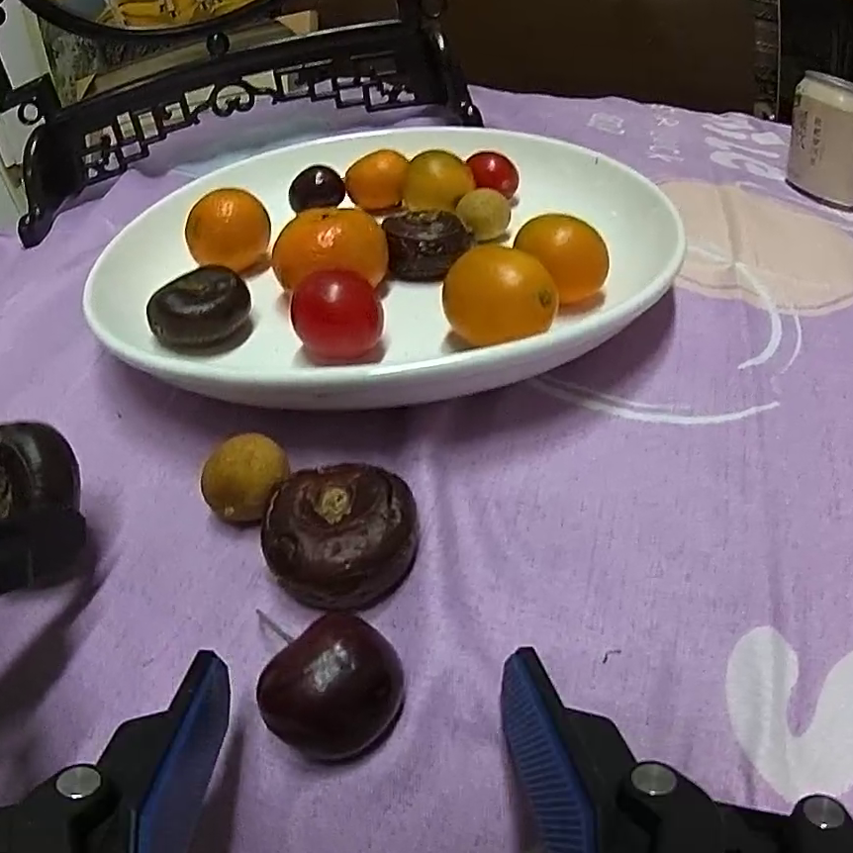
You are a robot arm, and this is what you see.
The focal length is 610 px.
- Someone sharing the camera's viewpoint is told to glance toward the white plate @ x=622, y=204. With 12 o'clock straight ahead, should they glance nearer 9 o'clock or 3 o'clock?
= 3 o'clock
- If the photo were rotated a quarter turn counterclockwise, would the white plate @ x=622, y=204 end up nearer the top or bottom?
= top
